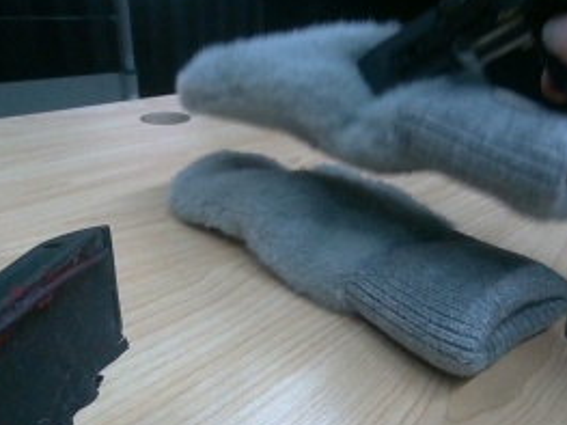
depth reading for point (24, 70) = 131.8 centimetres
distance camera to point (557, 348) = 19.4 centimetres
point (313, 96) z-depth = 20.8 centimetres
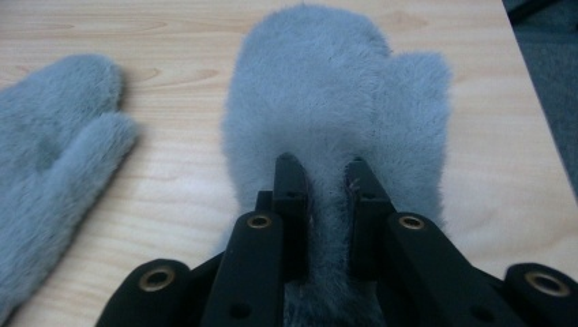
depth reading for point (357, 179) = 8.5 centimetres
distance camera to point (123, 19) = 28.8 centimetres
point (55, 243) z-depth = 15.8 centimetres
